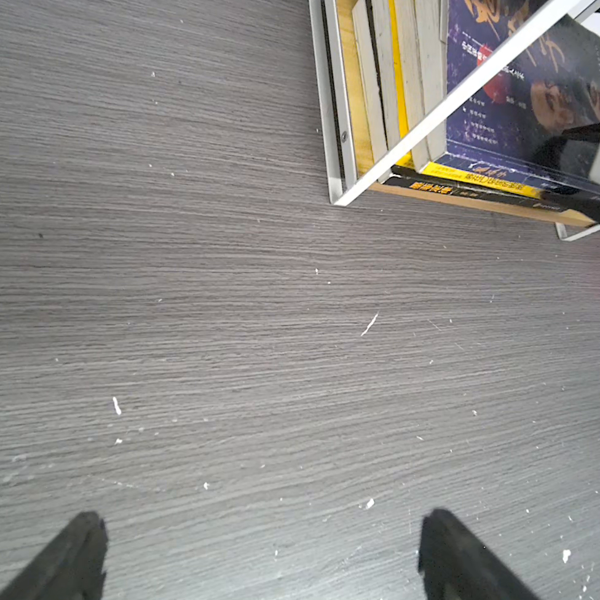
In the photo, the yellow label at (x=431, y=169) is found to the right of the gripper.
Measured along the approach axis, the fingertips are short of the yellow label at (x=431, y=169) by 22.9cm.
Pointing the TCP at the yellow label at (x=431, y=169) means moving it in the image up.
